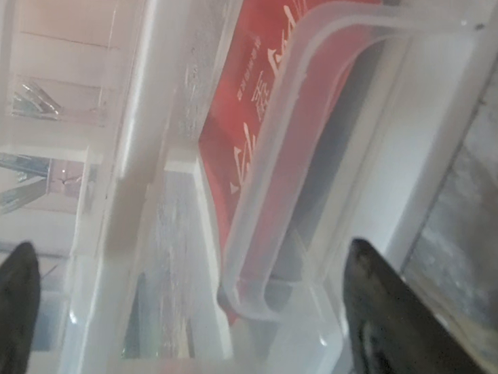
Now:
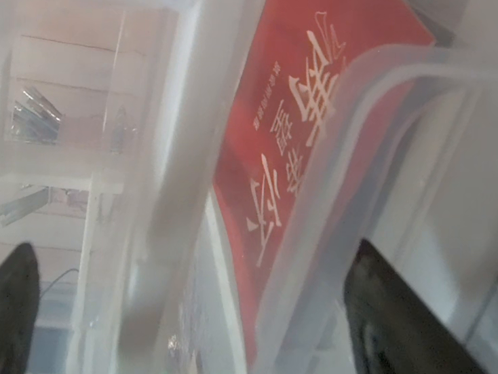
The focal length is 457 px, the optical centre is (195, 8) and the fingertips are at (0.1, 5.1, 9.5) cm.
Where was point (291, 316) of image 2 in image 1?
[253, 240]
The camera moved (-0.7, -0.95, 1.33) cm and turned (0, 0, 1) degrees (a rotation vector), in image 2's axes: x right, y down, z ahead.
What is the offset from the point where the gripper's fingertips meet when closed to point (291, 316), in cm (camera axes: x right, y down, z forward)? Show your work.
In image 1: (253, 240)
Lens distortion: small
Corrected for the turn = (253, 240) rotated by (0, 0, -1) degrees = (257, 239)
Parallax in y = 239 - 316 = -77 px
Pixels from centre = 239 - 8 = 231 px
Depth = (focal length × move down - pixels from centre × move ahead) / parallax = (457 × (-0.95) - 231 × 1.33) / (-77) = (-434.15 - 307.23) / (-77) = -741.38 / (-77) = 9.6 cm
Right of the camera ≈ 2.0 cm
Down from the camera ≈ 6.1 cm
From the fingertips = (right, down, depth) - fingertips = (2.0, 6.1, 9.6) - (0.1, 5.1, 9.5) = (1.9, 1.0, 0.1) cm
Between the fingers? yes
